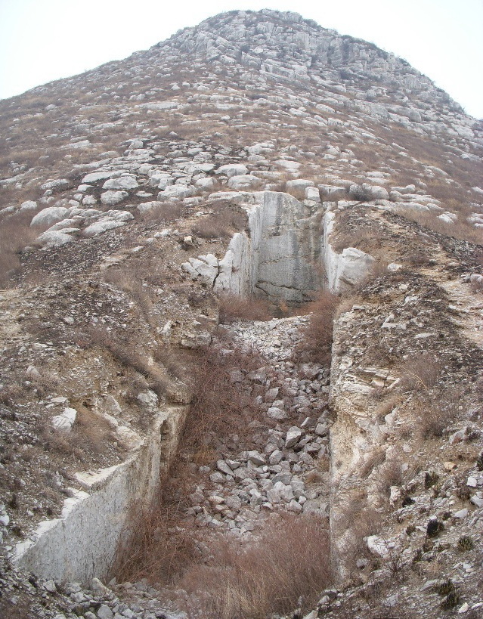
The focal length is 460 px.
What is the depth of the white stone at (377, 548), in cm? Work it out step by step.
Edge pixels: (366, 540), (389, 552)
True span ≈ 22.4 cm
Span in pixels = √((389 − 366)² + (552 − 540)²) = 26 px
Distance from the camera = focal length × true span / span in pixels = 460 × 22.4 / 26 = 396.3 cm
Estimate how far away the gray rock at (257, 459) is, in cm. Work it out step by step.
Edge pixels: (248, 451), (265, 464)
True span ≈ 33.7 cm
Span in pixels = √((265 − 248)² + (464 − 451)²) = 21 px
Distance from the camera = focal length × true span / span in pixels = 460 × 33.7 / 21 = 738.2 cm
